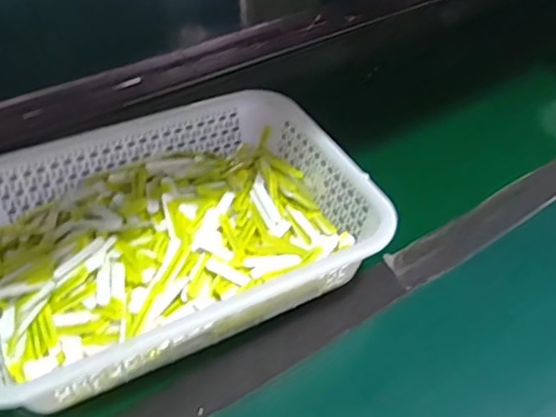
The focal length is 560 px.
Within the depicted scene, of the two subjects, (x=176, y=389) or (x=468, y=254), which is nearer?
(x=176, y=389)

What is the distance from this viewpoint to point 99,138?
58.0 centimetres

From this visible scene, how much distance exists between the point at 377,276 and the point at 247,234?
0.131m

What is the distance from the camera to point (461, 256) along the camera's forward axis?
0.554 metres

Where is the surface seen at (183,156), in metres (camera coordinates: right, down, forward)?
(-0.099, -0.055, 0.600)

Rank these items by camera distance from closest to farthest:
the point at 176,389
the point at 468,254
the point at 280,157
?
1. the point at 176,389
2. the point at 468,254
3. the point at 280,157

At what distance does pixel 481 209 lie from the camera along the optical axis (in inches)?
23.84

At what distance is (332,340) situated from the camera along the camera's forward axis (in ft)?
1.631

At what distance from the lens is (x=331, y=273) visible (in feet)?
1.626

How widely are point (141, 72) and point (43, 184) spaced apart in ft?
0.952

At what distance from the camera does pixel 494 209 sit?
607mm

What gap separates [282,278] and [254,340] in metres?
0.059

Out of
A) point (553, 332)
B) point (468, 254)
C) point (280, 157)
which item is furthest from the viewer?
point (280, 157)

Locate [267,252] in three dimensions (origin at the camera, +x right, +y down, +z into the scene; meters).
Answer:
(-0.009, 0.041, 0.514)

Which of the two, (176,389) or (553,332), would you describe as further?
(553,332)

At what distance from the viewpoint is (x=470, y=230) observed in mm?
579

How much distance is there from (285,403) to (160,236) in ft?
0.603

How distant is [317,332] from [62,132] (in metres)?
0.474

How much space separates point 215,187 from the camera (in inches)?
22.77

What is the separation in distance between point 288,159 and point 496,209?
0.773 feet

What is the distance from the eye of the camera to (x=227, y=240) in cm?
51.4

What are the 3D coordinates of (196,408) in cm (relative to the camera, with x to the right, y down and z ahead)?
(-6.3, 15.6, 43.7)
